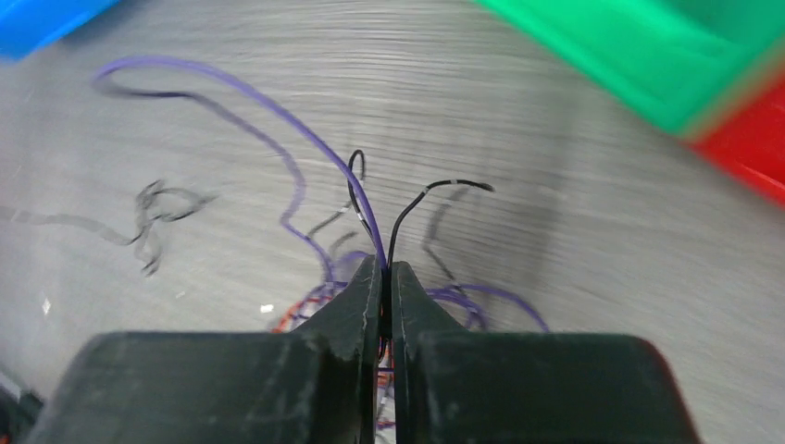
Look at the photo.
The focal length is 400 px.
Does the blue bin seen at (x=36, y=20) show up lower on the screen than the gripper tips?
no
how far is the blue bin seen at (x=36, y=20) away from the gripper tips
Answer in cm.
28.7
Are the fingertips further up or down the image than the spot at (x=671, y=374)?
up
